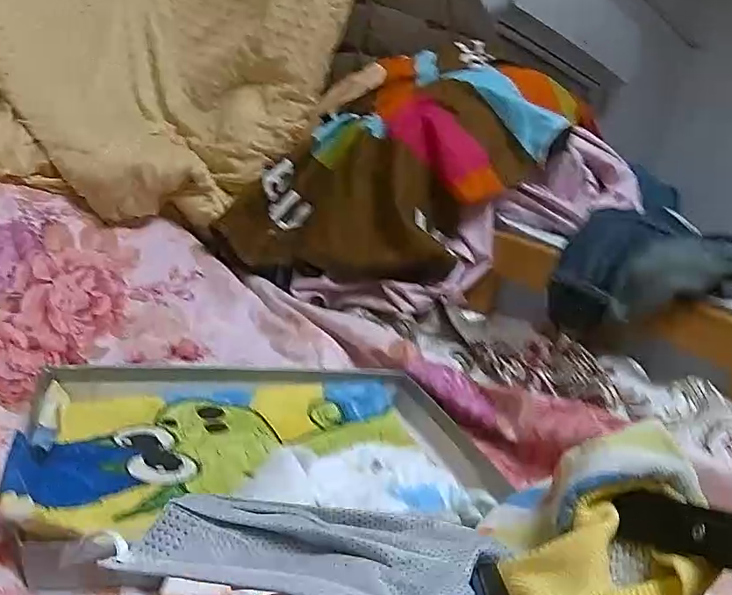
(1) which one is more distant the spot at (260, 205) or the spot at (599, 57)
Solution: The spot at (599, 57)
(2) What's the distance to the spot at (126, 245) from the camera position, in mm?
Solution: ~808 millimetres
(3) Depth comparison between the spot at (281, 372) and the spot at (624, 111): which is farther?
Solution: The spot at (624, 111)
(4) the depth at the spot at (451, 10), in mm?
Solution: ~1147 millimetres
